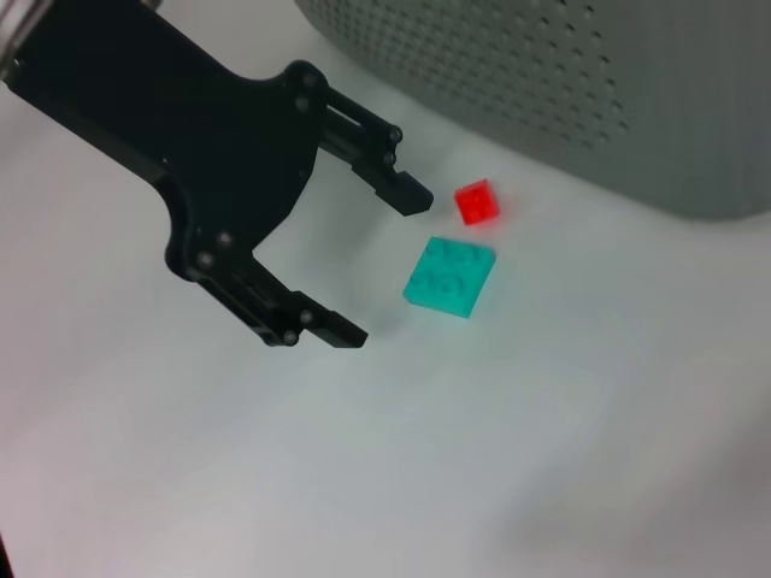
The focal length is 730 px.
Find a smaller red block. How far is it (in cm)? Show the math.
Position in the image: (477, 204)
Edges: (469, 184), (485, 223)
Apparent size = √((485 − 469)² + (223 − 184)²) = 42 px
Real size ≈ 1.9 cm
Distance from the camera = focal length × real size ÷ apparent size = 730 × 1.9 ÷ 42 = 33.0 cm
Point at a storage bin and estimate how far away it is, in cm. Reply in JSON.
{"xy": [580, 84], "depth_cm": 24.7}
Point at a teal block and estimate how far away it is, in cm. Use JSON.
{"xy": [449, 277], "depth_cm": 31.5}
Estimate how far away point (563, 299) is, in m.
0.297
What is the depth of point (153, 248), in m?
0.434
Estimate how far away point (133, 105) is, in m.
0.208
